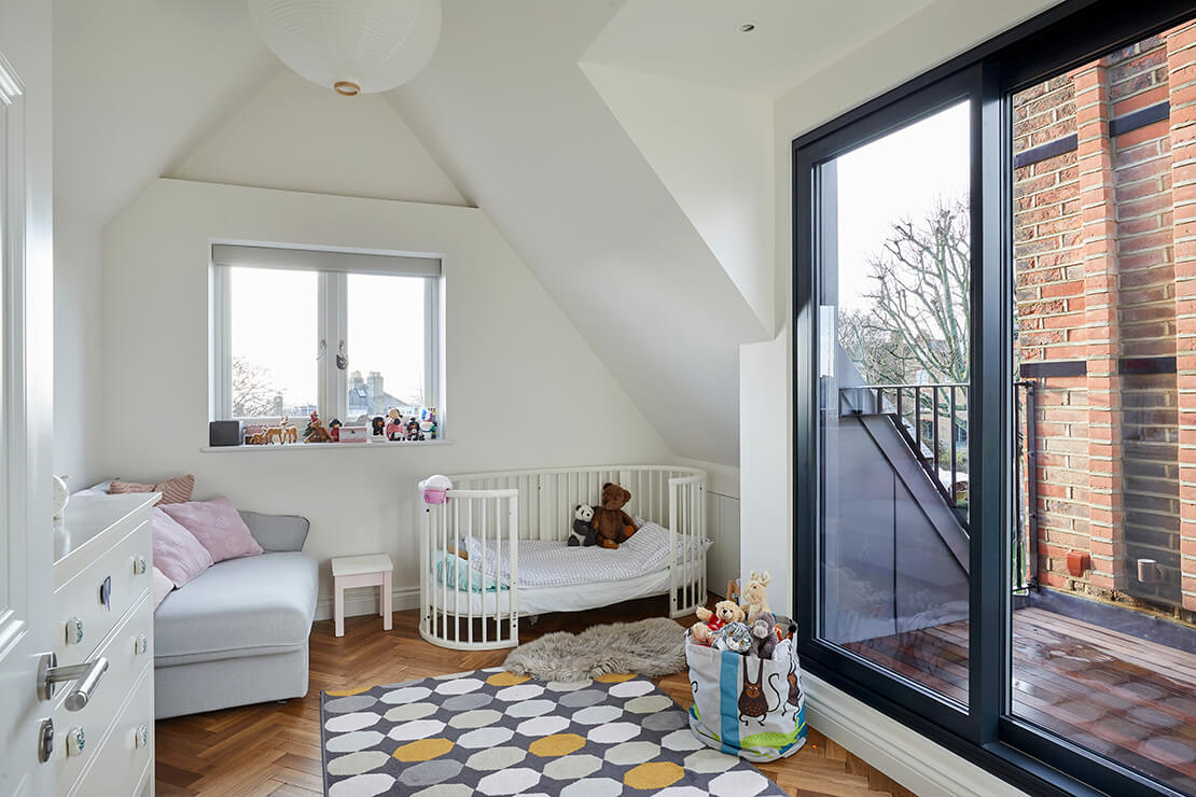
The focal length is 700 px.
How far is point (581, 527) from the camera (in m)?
4.055
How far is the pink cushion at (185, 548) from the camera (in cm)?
282.4
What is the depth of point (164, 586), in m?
2.536
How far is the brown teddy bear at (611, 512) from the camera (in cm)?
404.3
